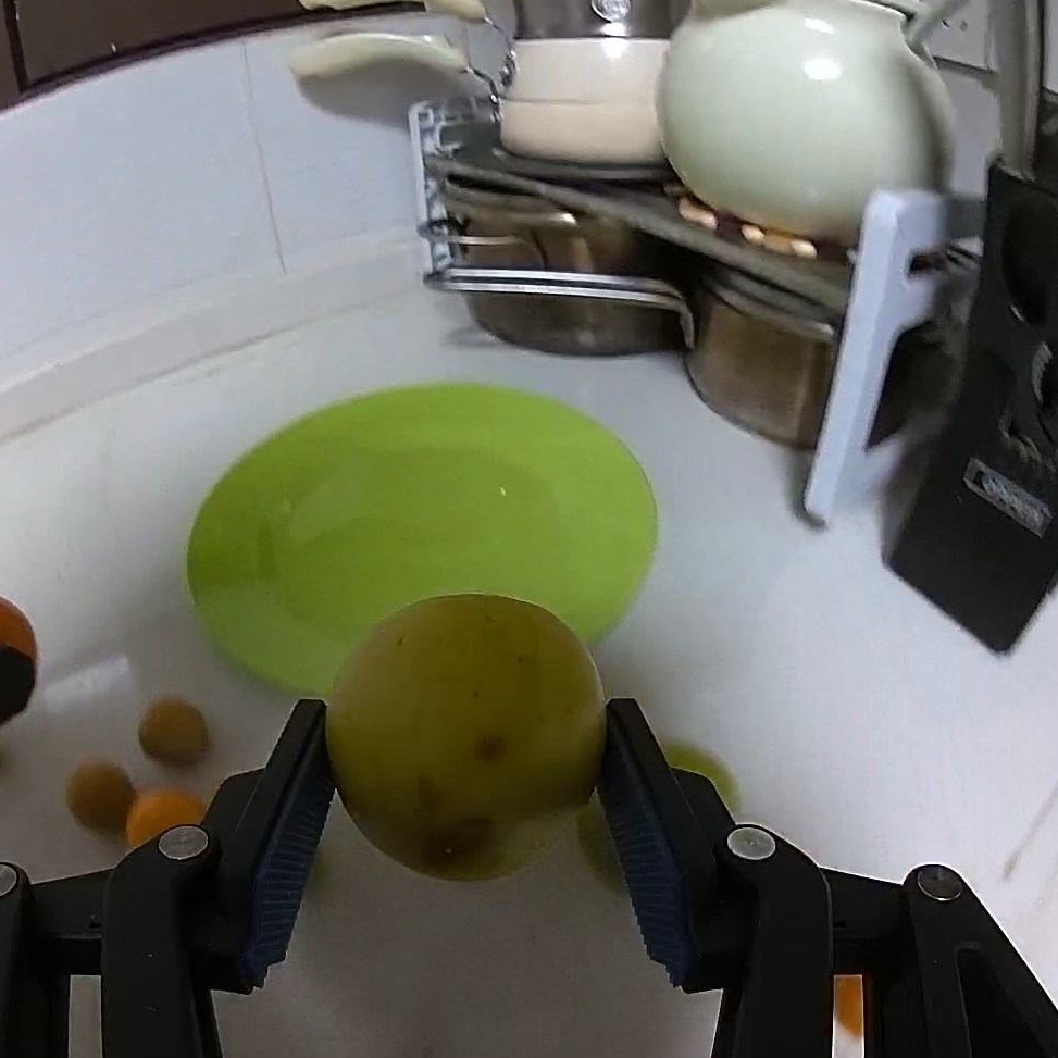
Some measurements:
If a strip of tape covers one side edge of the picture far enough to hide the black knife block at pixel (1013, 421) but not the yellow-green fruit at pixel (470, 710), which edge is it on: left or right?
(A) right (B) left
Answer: A
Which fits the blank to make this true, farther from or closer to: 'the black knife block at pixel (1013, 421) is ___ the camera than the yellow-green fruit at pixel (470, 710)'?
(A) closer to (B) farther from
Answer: B
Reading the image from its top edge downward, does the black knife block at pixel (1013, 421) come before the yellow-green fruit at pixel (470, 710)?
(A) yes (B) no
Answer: A
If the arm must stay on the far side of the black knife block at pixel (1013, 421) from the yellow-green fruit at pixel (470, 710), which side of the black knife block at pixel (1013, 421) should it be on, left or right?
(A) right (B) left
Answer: A
